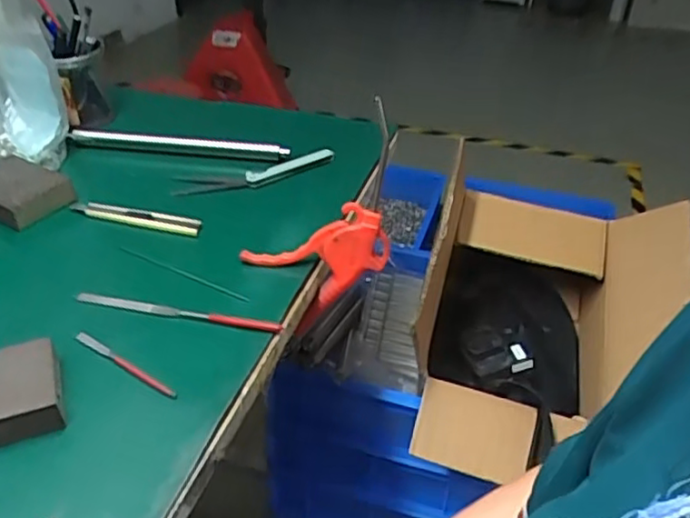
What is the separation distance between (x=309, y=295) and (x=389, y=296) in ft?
1.232

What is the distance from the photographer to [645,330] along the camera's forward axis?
0.856 m

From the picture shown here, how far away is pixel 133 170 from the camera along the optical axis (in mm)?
738

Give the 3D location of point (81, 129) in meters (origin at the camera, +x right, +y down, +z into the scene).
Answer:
(-0.308, -0.151, 0.745)

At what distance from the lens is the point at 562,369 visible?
0.846 meters

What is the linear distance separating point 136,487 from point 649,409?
11.32 inches

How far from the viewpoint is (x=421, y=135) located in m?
2.447

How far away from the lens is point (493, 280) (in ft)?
2.740

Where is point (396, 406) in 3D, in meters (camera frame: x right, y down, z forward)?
(0.060, 0.172, 0.758)

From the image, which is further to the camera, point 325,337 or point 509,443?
point 325,337

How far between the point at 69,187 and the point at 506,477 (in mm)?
526

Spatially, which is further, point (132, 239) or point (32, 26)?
point (32, 26)

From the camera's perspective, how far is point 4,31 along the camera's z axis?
0.692 m

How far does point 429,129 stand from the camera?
246.4 centimetres

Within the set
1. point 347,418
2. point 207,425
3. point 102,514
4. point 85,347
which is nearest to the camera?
point 102,514

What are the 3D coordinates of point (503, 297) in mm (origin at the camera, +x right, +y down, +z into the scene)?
(205, 50, 844)

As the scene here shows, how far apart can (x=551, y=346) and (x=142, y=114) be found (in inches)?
24.90

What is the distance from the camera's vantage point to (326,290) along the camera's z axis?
0.567m

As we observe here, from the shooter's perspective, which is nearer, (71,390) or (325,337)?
(71,390)

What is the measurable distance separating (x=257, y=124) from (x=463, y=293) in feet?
1.145

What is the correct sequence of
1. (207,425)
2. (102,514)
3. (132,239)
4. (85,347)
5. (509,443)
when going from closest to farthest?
1. (102,514)
2. (207,425)
3. (85,347)
4. (132,239)
5. (509,443)

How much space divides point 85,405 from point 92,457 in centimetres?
4.4

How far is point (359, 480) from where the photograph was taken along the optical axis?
2.820 ft
